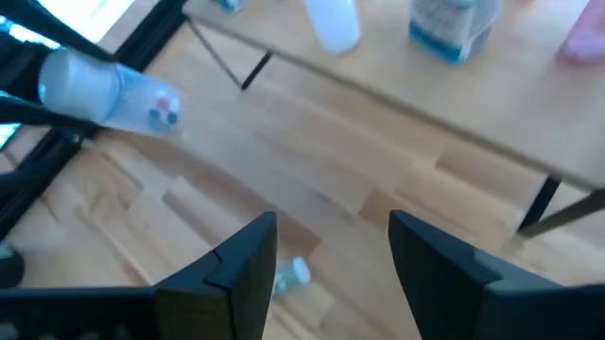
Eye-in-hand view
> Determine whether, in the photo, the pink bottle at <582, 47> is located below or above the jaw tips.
above
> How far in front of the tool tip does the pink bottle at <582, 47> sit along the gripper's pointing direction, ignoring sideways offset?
10.4 cm
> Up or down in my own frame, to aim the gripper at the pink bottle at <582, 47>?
up
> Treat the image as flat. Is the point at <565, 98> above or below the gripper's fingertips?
above
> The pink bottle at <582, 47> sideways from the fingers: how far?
right: 15.6 cm
